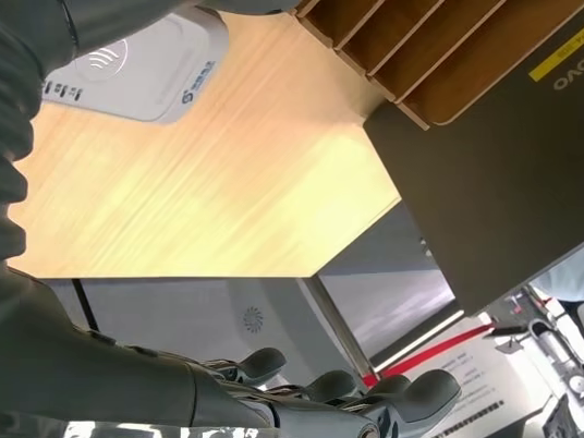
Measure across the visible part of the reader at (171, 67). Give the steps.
Physical size ≈ 9.6 cm
Edges: (85, 110), (228, 40)
Size in the image = √((228 - 85)² + (110 - 40)²) = 159 px
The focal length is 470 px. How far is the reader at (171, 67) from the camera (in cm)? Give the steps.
Distance = focal length × physical size / size in the image = 470 × 9.6 / 159 = 28.4 cm
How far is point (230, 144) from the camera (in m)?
0.419
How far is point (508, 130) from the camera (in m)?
0.372
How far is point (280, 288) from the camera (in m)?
1.682
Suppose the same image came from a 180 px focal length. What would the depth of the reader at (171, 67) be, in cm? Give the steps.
Distance = focal length × physical size / size in the image = 180 × 9.6 / 159 = 10.9 cm
